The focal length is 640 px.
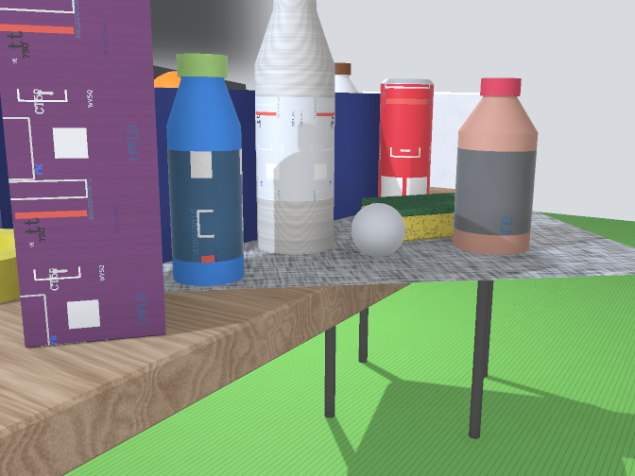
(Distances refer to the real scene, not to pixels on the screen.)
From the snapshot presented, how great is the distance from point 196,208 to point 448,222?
23.5cm

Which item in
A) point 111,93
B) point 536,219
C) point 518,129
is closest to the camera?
point 111,93

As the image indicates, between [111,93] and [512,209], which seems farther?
[512,209]

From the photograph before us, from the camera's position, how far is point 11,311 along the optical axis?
0.354 m

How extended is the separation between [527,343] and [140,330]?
209.8 cm

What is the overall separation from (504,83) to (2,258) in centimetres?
35.4

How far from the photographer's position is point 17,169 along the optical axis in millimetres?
284

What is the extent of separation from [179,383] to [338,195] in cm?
34.7

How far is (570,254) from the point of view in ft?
1.588

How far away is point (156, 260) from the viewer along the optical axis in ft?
1.012

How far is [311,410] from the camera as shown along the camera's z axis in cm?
174.4

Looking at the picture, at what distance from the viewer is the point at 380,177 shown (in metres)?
0.650

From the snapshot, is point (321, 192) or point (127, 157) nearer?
point (127, 157)

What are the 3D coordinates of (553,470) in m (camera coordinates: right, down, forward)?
(0.541, 0.534, 1.450)

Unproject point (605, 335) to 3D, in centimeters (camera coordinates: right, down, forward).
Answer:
(104.4, 35.5, 228.7)

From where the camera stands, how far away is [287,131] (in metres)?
0.462

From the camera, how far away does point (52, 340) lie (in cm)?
30.3
